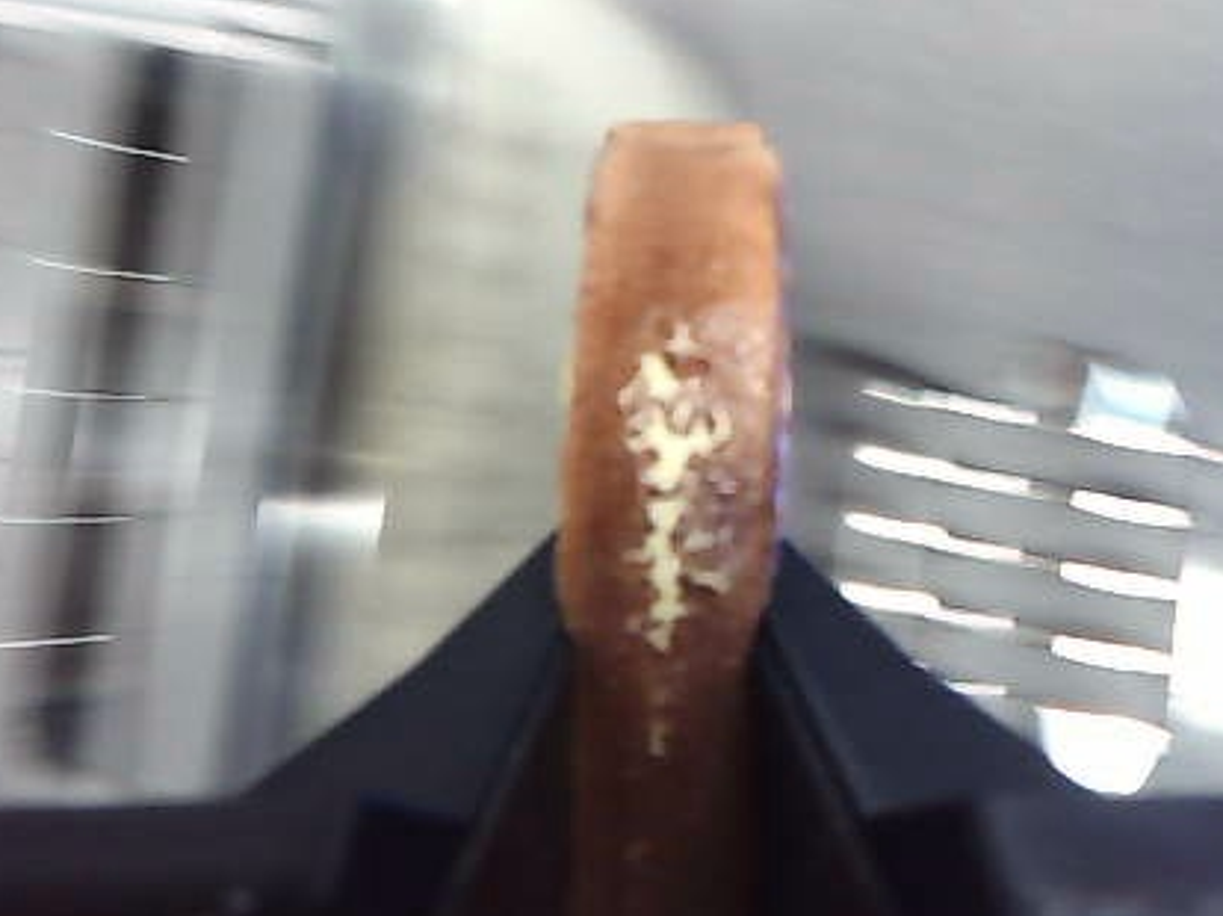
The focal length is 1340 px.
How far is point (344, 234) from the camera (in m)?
0.235
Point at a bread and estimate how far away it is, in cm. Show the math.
Pixel: (677, 400)
Endpoints: (558, 545), (773, 557)
Size in pixels = sqrt((773 - 558)**2 + (557 - 545)**2) = 215 px
Real size ~ 1.6 cm
Distance from the camera = focal length * real size / size in pixels = 1340 * 1.6 / 215 = 10.0 cm
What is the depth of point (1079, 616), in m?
0.355
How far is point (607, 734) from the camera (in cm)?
9.9
